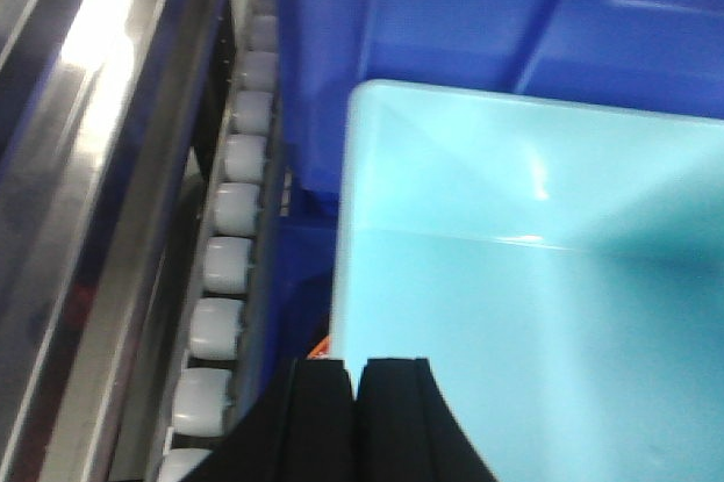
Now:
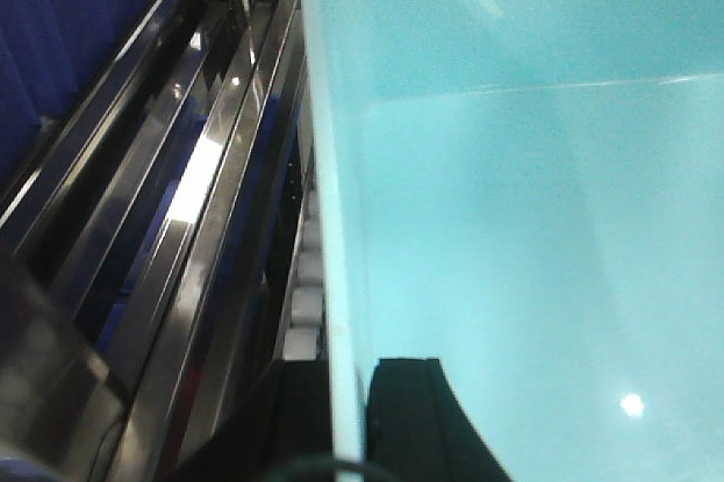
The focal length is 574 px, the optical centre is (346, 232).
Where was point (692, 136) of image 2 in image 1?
out of view
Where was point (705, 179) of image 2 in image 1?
out of view
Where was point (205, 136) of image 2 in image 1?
[89, 9]
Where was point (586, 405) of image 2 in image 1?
out of view
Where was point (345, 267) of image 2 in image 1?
moved
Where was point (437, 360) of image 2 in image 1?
on the gripper
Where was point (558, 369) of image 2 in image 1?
out of view
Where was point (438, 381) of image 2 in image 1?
on the gripper
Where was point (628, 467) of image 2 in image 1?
out of view
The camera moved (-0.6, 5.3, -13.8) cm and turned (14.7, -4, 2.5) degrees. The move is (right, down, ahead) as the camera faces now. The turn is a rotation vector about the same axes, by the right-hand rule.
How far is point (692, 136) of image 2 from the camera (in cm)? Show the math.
Same point in image 1: out of view, so can't triangulate
Estimated depth: about 22.3 cm
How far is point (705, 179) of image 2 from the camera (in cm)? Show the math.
Same point in image 1: out of view, so can't triangulate
Estimated depth: about 22.1 cm
